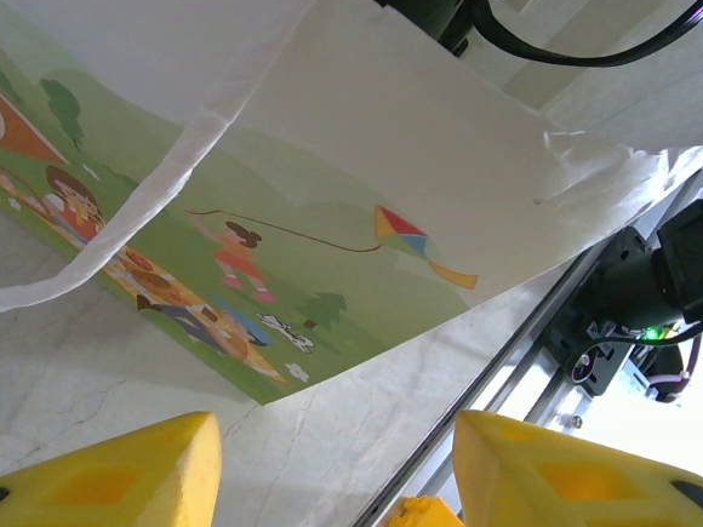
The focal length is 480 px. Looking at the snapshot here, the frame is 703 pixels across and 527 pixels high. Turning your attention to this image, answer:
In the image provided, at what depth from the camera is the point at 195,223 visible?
14.5 centimetres

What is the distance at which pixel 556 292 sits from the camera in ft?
1.438

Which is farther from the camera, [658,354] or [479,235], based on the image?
[658,354]

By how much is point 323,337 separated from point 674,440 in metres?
0.435

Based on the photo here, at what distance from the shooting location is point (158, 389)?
0.273m

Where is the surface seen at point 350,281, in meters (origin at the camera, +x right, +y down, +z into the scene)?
(0.000, 0.005, 0.125)

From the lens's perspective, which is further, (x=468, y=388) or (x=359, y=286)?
(x=468, y=388)

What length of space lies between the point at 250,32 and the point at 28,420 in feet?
0.831

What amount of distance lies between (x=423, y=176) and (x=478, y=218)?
0.013 m

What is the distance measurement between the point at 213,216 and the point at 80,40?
53 millimetres

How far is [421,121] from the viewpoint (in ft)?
0.260

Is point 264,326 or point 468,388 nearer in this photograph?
point 264,326

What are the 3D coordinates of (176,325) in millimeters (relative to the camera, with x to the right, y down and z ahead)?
(-98, 35, 264)

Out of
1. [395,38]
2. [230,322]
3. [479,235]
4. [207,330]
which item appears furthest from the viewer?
[207,330]

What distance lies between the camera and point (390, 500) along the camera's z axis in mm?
306

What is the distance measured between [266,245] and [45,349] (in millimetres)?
198

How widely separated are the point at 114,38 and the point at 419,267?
0.081m

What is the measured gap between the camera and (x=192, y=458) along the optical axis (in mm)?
75

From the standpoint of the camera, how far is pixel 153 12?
8.7cm

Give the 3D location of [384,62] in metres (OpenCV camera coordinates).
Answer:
(0.005, -0.032, 0.075)

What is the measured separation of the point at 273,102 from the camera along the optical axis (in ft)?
0.299

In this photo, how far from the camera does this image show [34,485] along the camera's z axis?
0.063 metres

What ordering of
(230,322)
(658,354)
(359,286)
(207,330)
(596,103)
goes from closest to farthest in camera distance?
(359,286)
(596,103)
(230,322)
(207,330)
(658,354)
